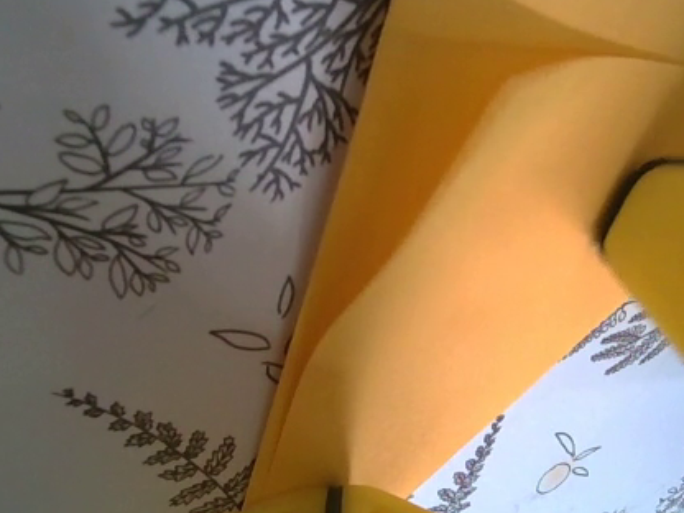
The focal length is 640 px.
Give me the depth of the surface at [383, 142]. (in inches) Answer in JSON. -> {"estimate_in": 2.7}
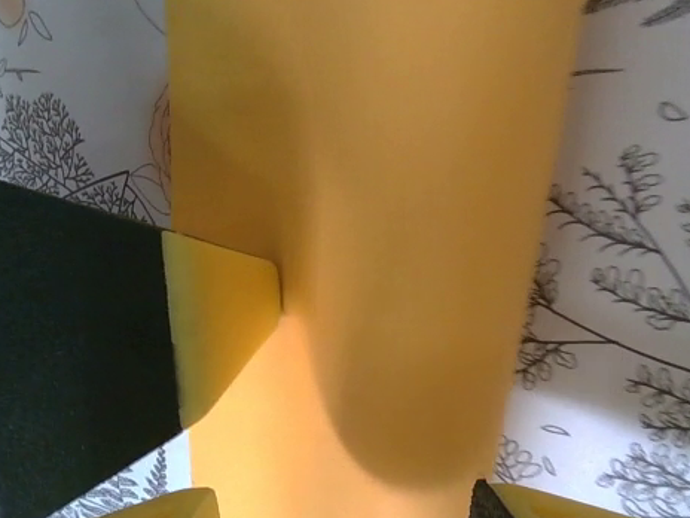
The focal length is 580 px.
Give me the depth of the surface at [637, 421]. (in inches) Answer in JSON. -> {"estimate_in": 4.1}
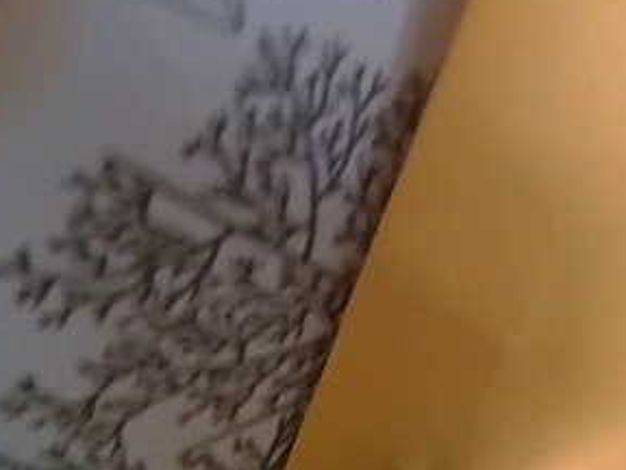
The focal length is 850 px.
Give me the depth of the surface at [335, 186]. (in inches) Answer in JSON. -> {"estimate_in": 2.6}
